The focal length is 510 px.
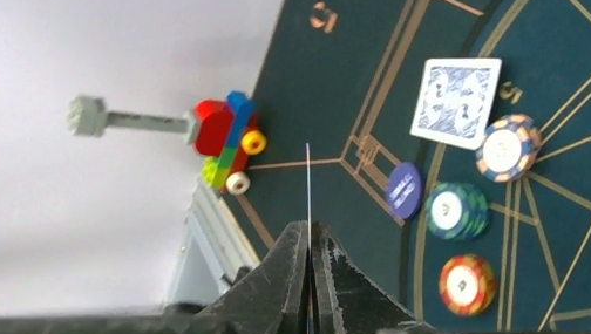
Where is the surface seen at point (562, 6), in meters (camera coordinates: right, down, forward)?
(0.172, -0.104, 0.321)

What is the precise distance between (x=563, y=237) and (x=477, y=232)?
0.197ft

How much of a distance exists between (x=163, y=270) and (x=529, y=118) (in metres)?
0.70

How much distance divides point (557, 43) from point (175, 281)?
0.72 metres

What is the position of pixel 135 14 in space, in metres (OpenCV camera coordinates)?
(-0.192, -0.184, 0.620)

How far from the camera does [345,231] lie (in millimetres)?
497

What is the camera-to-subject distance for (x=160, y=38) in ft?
2.13

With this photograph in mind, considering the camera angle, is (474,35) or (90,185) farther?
(90,185)

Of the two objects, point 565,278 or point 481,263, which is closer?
point 565,278

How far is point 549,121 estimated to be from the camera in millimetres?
324

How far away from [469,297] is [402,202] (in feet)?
0.33

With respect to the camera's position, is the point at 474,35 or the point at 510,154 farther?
the point at 474,35

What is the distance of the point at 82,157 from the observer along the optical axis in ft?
2.29

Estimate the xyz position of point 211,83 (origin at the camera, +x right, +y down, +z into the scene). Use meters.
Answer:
(-0.117, -0.116, 0.719)

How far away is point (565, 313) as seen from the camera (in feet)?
1.01

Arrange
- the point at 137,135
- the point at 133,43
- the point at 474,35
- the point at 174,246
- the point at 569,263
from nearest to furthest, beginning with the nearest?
the point at 569,263
the point at 474,35
the point at 133,43
the point at 137,135
the point at 174,246

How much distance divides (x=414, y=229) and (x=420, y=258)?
0.02 m

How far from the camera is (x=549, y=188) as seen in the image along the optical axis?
322 millimetres

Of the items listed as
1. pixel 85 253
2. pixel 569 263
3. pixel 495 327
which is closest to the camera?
pixel 569 263

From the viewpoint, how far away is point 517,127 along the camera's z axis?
0.33 m

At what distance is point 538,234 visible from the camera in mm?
326

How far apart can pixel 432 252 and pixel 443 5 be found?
0.20 metres

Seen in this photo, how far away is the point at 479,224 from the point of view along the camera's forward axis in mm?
356
